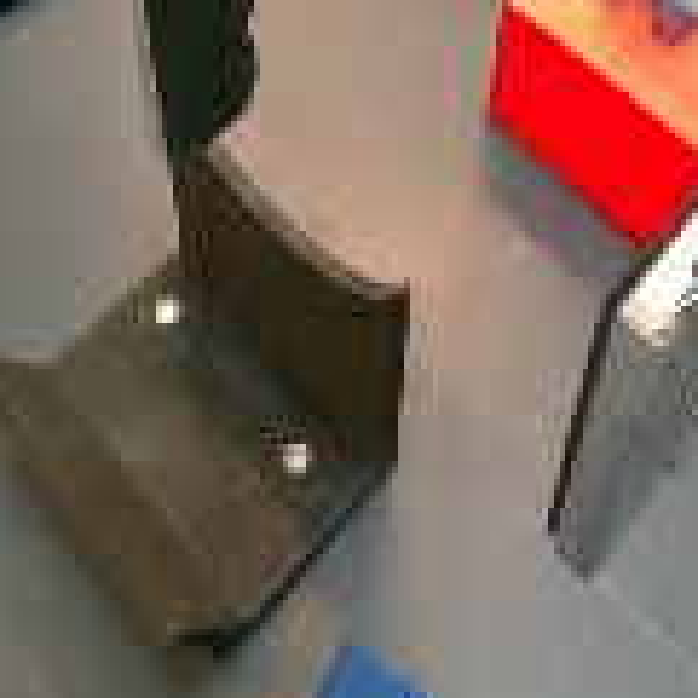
**Depth reading at the fixture located at (199, 435)? Use cm. Reply in plain English.**
It's 33.9 cm away.

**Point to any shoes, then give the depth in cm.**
No shoes in view, so I can't say.

**Can you tell if the surface at (510, 620) is more than 70 cm away from the camera? Answer yes or no.**
No

